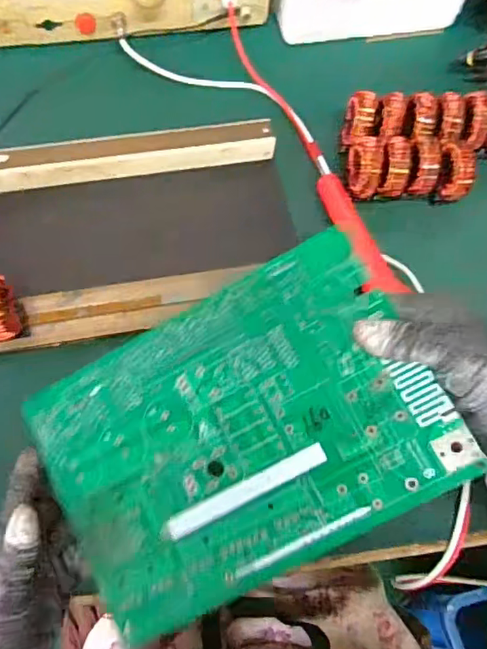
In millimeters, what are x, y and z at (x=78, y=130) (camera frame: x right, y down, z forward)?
(-180, -208, 607)

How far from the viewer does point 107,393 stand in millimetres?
380

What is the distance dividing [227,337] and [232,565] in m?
0.151

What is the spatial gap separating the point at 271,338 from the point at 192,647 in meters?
0.322

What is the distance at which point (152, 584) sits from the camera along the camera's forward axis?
1.108 ft

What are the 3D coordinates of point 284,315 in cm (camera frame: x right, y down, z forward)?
(2.7, -0.5, 37.4)

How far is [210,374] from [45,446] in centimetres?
13.1

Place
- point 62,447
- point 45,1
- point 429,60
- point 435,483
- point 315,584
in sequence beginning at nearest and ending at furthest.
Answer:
point 435,483
point 62,447
point 315,584
point 45,1
point 429,60

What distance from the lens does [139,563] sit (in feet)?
1.123

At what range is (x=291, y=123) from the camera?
61.3cm

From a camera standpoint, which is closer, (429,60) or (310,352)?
(310,352)

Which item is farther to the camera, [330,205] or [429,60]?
[429,60]

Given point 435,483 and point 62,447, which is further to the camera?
point 62,447

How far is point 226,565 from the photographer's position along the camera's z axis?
336 millimetres

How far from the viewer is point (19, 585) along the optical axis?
323 mm

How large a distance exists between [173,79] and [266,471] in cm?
47.2

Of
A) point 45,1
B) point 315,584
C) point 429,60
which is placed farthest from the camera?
point 429,60

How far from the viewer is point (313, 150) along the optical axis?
604mm

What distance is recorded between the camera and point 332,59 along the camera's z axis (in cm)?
77.8

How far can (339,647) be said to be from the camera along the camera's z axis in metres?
0.466

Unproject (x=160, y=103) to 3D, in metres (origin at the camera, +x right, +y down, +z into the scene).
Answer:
(-0.093, -0.240, 0.624)

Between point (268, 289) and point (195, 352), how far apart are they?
0.067 meters

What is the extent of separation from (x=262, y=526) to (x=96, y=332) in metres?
0.239
